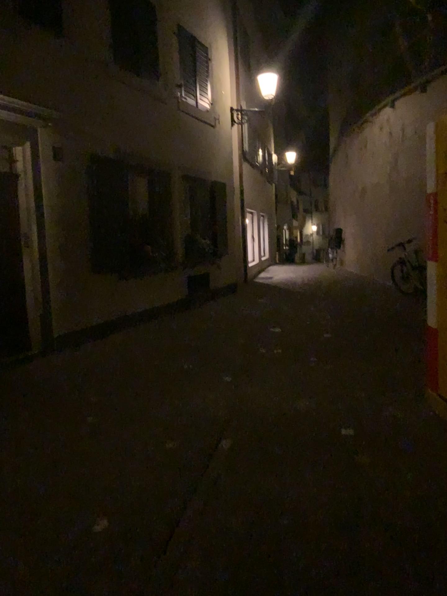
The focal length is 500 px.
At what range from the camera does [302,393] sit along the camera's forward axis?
175 inches

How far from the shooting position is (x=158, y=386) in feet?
15.5

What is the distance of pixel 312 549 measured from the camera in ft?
7.50

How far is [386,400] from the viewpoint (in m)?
4.11

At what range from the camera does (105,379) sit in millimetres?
4895

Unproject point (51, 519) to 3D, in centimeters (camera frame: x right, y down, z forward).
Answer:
(-90, 120, 260)

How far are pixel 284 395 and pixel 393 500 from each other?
1.81 metres

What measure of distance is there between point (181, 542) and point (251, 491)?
23.0 inches

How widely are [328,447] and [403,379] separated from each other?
1454mm

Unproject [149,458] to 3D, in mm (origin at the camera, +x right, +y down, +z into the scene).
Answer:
(-488, 1111, 3293)

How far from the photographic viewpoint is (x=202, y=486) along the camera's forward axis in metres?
2.94

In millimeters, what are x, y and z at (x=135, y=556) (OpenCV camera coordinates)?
(-409, 1239, 2318)

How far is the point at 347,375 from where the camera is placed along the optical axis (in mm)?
4754

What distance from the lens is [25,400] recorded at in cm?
439

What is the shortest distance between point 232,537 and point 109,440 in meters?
1.42

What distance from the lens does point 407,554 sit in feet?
7.24
